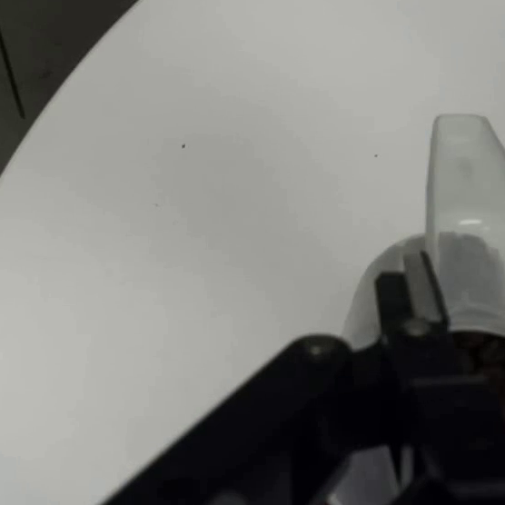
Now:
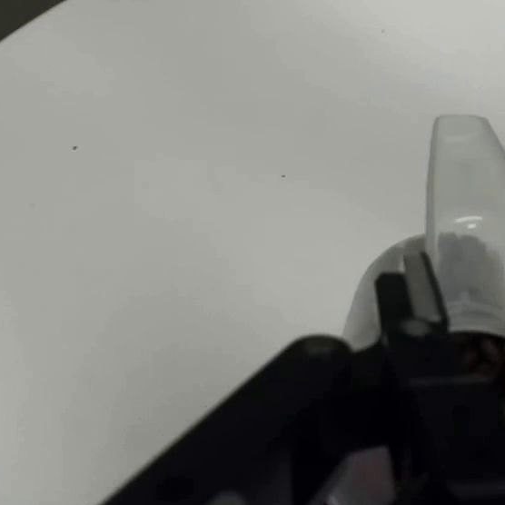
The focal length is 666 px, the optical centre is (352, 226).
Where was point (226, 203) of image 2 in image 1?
[325, 188]
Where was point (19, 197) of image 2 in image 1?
[141, 198]
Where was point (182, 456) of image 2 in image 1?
on the gripper
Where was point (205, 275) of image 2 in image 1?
[314, 257]
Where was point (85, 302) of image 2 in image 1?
[215, 290]
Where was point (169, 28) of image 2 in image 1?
[249, 11]
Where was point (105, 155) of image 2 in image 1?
[210, 150]
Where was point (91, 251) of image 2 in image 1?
[212, 243]
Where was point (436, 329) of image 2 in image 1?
on the gripper
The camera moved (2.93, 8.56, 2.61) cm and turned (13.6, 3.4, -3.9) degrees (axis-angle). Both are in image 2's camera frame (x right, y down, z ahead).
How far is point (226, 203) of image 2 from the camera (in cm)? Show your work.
Match in image 1: (325, 188)
Lens distortion: small
Corrected for the turn = (325, 188) rotated by (-13.6, -3.4, 3.9) degrees = (282, 344)
Disparity in y = 344 − 203 = 141 px
Pixels from centre = 344 − 226 = 118 px
Depth = (focal length × move down − pixels from centre × move ahead) ÷ disparity = (666 × 8.56 − 118 × 2.61) ÷ 141 = (5700.96 − 307.98) ÷ 141 = 5392.98 ÷ 141 = 38.2 cm
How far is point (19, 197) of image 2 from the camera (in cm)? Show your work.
Match in image 1: (141, 198)
Lens distortion: small
Corrected for the turn = (141, 198) rotated by (-13.6, -3.4, 3.9) degrees = (90, 342)
Disparity in y = 342 − 197 = 145 px
Pixels from centre = 342 − 226 = 116 px
Depth = (focal length × move down − pixels from centre × move ahead) ÷ disparity = (666 × 8.56 − 116 × 2.61) ÷ 145 = (5700.96 − 302.76) ÷ 145 = 5398.2 ÷ 145 = 37.2 cm
